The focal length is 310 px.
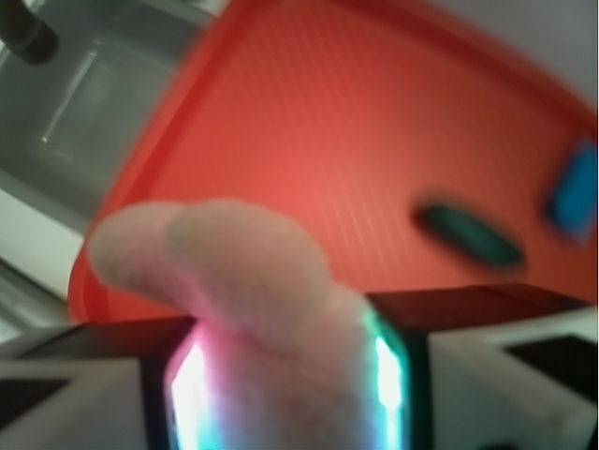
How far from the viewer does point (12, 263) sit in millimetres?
199

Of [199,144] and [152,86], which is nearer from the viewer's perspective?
[199,144]

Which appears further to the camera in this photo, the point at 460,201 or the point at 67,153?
the point at 67,153

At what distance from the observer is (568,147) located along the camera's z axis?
186 millimetres

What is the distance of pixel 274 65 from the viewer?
193 mm

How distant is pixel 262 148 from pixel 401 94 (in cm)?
9.4

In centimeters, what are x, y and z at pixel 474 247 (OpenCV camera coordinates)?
(10.6, 1.0, 16.8)

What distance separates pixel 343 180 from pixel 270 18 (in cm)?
11.6

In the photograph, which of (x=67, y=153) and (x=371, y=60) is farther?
(x=67, y=153)

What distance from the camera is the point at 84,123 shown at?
24.9 centimetres

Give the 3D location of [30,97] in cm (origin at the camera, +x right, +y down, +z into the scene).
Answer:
(-21.0, -10.9, 23.4)

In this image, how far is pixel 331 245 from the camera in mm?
187

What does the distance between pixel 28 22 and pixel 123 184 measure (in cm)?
9.1

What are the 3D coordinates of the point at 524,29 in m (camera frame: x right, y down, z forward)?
(0.172, -0.143, 0.197)

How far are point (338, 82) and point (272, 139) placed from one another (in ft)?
0.181

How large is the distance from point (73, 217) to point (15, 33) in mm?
114

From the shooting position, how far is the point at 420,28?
18.6 centimetres

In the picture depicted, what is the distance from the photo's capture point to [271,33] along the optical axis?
0.637ft

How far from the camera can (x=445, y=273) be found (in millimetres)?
185

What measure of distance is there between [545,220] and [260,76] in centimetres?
20.1

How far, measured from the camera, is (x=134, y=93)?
9.75 inches
